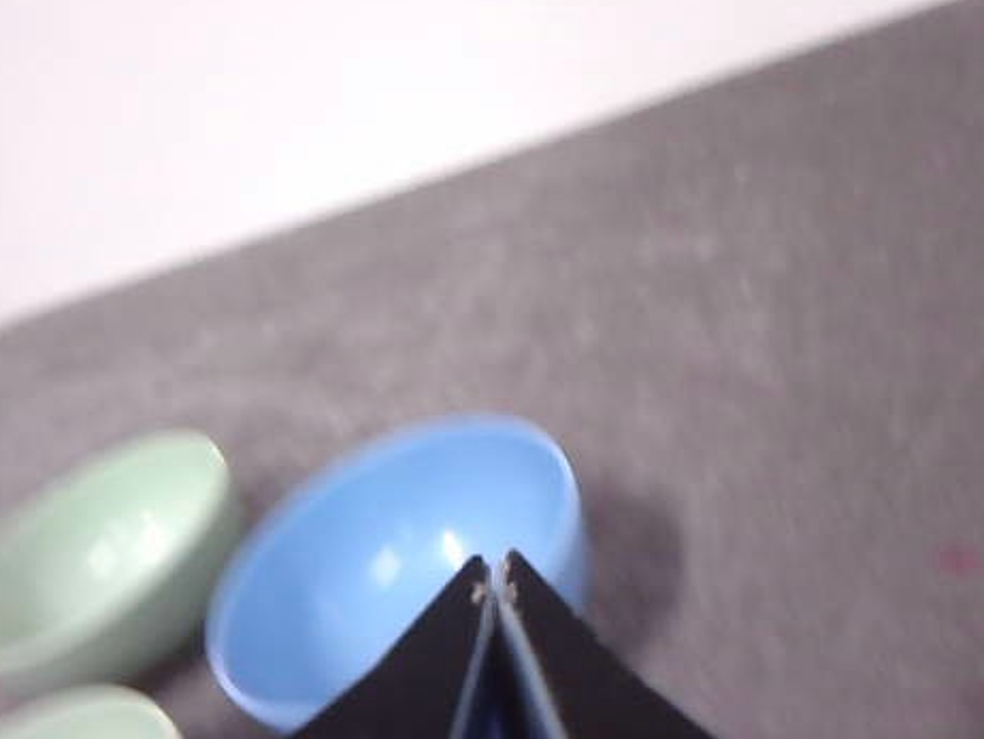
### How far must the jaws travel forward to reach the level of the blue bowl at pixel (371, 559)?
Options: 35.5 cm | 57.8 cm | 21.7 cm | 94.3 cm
21.7 cm

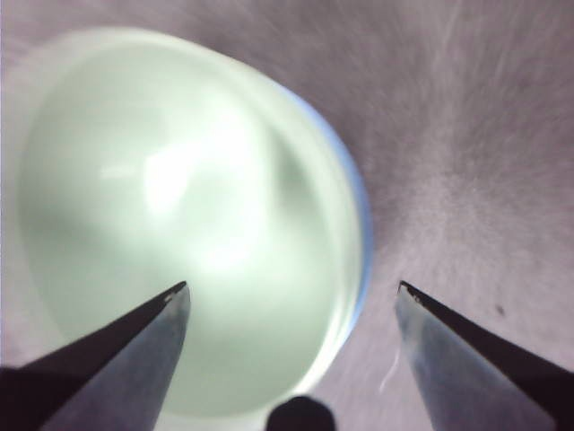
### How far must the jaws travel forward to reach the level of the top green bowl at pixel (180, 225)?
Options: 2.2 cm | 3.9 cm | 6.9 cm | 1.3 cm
6.9 cm

